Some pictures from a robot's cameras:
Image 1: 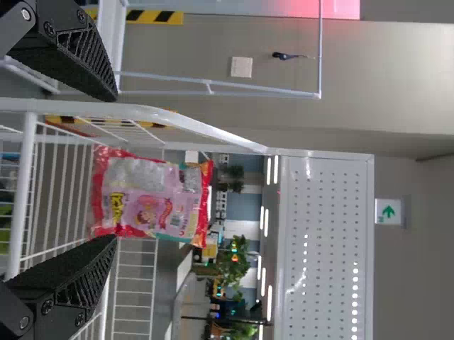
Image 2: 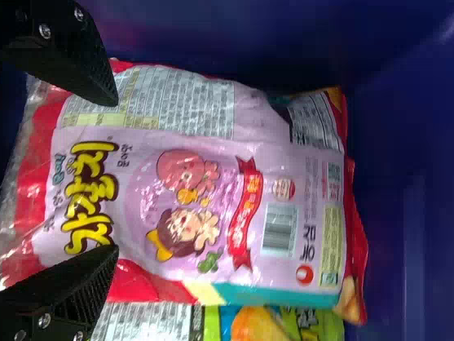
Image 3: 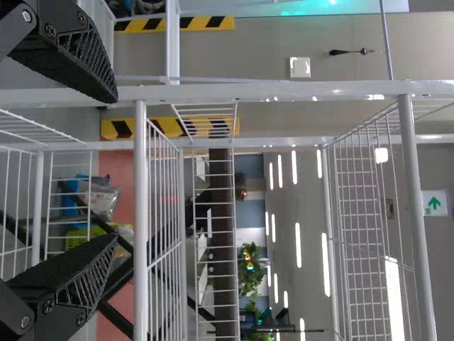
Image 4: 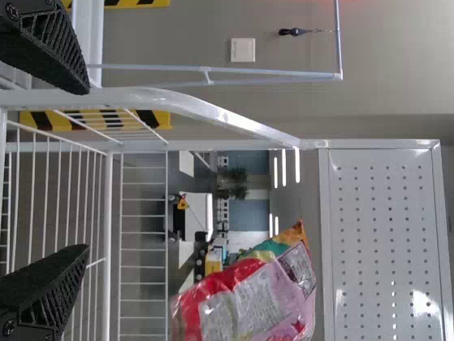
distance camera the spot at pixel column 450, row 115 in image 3 155 centimeters
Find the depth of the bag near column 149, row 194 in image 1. 48 centimeters
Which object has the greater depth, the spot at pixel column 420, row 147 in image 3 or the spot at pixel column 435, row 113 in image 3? the spot at pixel column 420, row 147 in image 3
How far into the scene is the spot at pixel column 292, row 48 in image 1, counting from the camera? 164 centimeters
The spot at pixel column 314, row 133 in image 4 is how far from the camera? 189 centimeters
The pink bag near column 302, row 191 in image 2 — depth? 19 centimeters
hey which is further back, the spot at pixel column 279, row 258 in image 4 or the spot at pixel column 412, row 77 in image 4 the spot at pixel column 412, row 77 in image 4
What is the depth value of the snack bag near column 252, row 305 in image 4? 33 centimeters
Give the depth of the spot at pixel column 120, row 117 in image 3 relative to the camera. 161 centimeters
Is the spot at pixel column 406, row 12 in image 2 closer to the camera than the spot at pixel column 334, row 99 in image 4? yes
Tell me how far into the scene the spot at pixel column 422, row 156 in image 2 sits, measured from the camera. 19 centimeters
